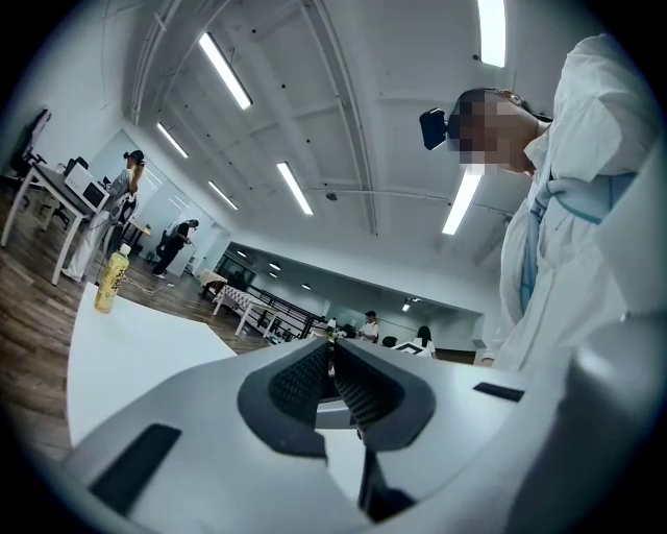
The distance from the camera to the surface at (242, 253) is 516 centimeters.
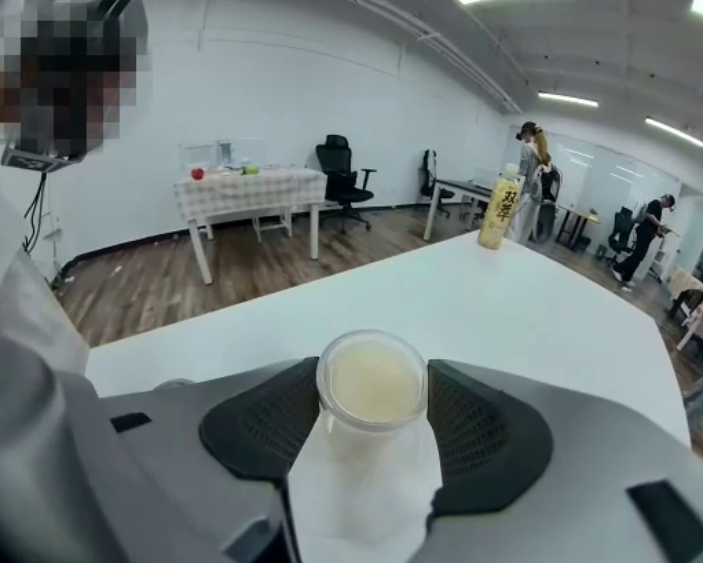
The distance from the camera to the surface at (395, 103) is 230 centimeters.
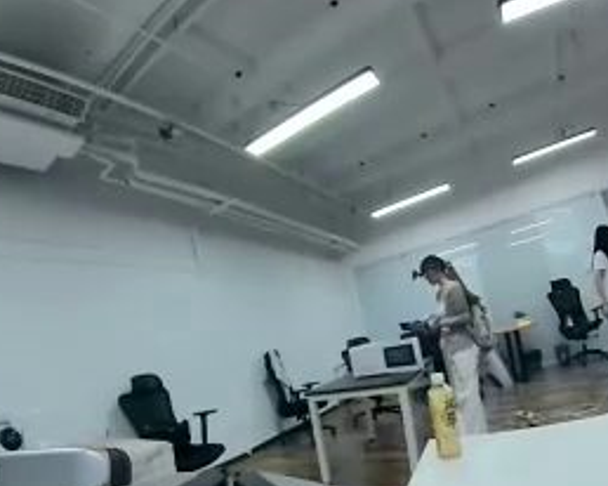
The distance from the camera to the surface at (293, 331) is 467 centimeters.
